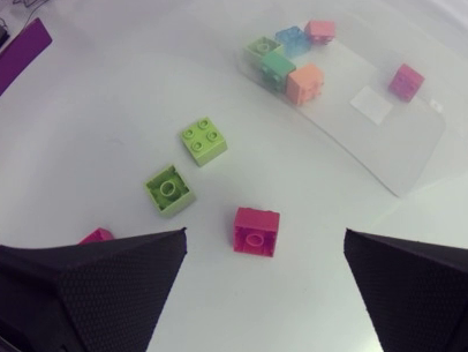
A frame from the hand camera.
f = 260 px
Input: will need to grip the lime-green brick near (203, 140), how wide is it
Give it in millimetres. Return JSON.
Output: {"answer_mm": 30}
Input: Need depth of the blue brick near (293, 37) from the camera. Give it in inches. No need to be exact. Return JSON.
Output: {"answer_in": 7}
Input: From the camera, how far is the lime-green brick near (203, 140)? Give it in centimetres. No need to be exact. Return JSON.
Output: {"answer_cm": 22}
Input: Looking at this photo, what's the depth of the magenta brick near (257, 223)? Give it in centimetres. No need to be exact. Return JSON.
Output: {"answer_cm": 18}
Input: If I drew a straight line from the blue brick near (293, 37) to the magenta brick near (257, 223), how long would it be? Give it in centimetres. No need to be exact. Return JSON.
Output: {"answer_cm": 14}
